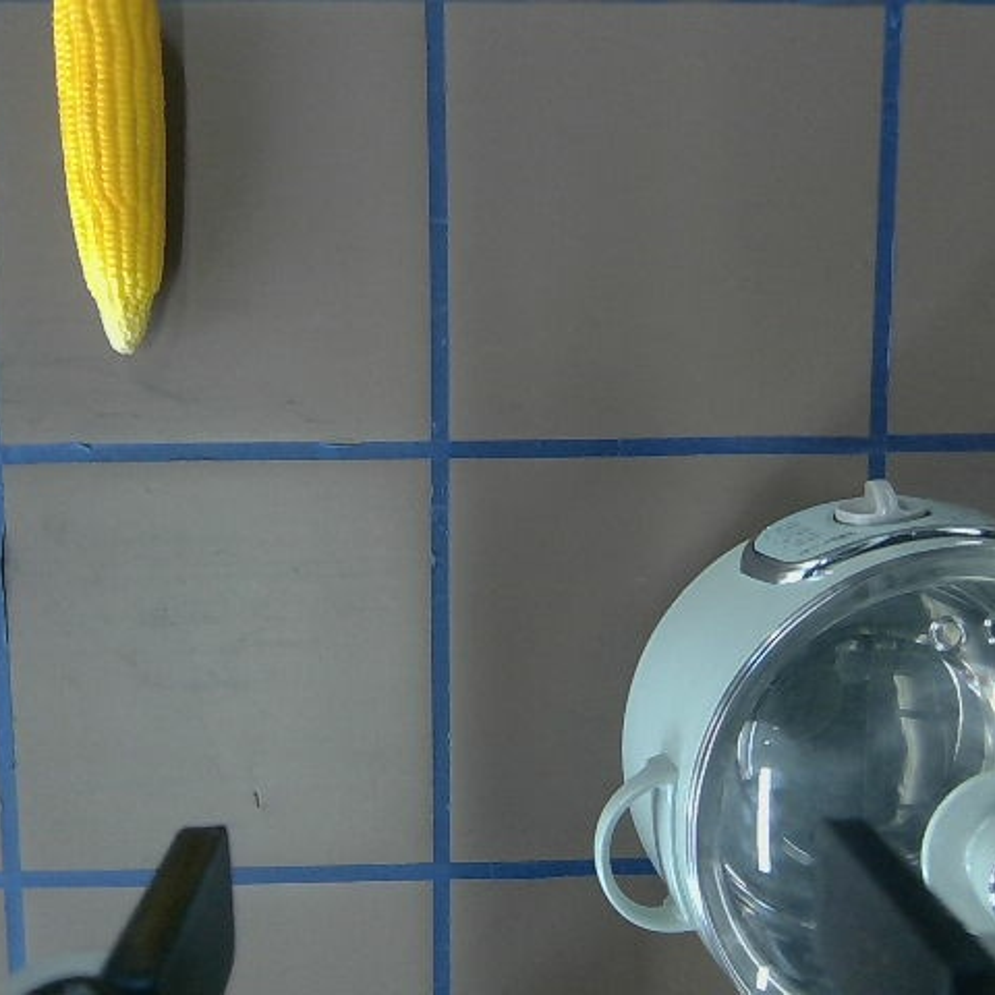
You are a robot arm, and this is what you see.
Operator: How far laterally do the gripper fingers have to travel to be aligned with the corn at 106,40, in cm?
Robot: left by 17.2
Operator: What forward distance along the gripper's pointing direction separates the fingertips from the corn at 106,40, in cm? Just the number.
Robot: 32.3
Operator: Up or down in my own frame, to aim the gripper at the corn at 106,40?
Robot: up
